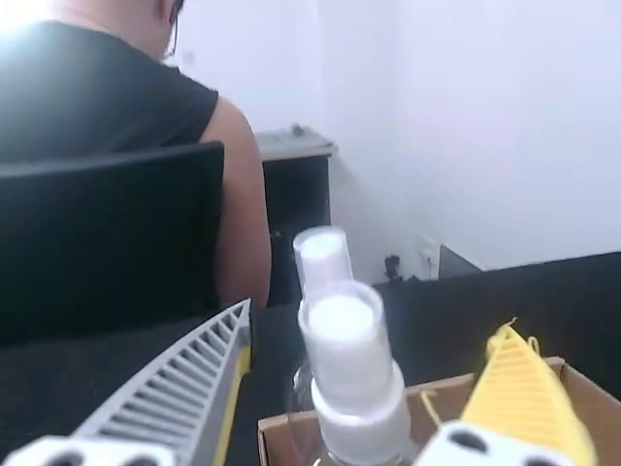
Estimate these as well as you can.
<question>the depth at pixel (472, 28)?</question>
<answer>approx. 1.26 m</answer>
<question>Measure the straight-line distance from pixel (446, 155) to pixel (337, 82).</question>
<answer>approx. 0.62 m</answer>
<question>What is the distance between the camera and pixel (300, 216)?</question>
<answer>approx. 1.88 m</answer>
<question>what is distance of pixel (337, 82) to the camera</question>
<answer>approx. 1.85 m</answer>
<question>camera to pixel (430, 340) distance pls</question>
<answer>approx. 0.37 m</answer>
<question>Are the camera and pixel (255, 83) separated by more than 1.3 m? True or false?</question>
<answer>true</answer>
